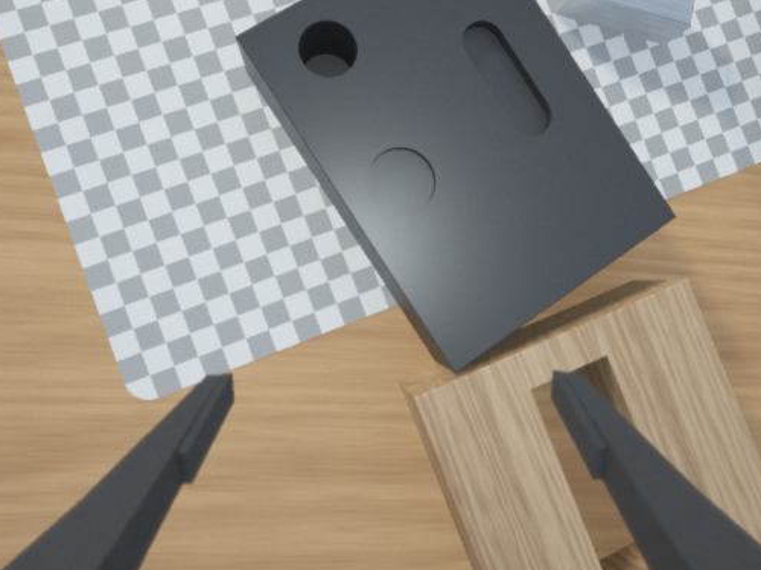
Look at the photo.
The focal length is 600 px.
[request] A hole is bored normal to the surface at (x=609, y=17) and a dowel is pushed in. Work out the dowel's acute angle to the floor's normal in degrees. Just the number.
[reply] 90
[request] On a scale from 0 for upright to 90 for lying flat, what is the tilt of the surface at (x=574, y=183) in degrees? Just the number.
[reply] 90
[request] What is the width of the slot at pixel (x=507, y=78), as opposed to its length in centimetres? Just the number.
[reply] 1.9
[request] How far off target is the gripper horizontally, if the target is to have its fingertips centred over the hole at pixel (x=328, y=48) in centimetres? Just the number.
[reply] 12.1
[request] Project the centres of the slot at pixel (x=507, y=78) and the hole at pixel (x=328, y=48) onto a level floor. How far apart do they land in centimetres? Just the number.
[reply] 7.6
